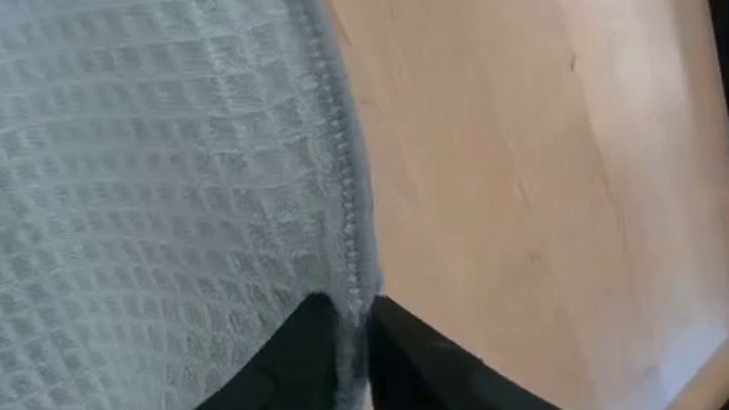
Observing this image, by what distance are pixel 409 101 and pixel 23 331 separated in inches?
5.62

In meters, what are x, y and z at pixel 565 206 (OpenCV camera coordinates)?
(0.089, 0.001, 0.242)

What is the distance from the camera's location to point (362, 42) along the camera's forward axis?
0.588 ft

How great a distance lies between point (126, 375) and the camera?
0.448ft

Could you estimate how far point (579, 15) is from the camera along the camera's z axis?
0.233 meters

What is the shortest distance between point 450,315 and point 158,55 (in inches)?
5.87

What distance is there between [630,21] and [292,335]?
0.239m

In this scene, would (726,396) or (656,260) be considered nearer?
(656,260)

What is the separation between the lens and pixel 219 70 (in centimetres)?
12.0

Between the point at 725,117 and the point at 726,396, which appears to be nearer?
the point at 725,117

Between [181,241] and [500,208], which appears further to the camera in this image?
[500,208]

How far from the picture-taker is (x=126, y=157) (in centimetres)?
12.7

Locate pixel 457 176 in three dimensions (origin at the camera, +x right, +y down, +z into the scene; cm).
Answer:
(3.5, -1.1, 20.7)

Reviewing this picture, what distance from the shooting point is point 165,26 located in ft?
0.391

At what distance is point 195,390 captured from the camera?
0.449ft

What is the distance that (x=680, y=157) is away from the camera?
28.4 cm

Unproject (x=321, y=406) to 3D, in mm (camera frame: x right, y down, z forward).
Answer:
(-6, 28, 70)

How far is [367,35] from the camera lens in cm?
18.0

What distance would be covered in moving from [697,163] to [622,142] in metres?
0.065

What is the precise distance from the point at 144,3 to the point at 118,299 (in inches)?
3.00

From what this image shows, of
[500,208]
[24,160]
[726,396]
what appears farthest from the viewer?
[726,396]

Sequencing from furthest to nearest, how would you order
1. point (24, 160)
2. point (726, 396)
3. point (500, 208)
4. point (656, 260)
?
1. point (726, 396)
2. point (656, 260)
3. point (500, 208)
4. point (24, 160)

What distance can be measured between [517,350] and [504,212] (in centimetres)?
6.4
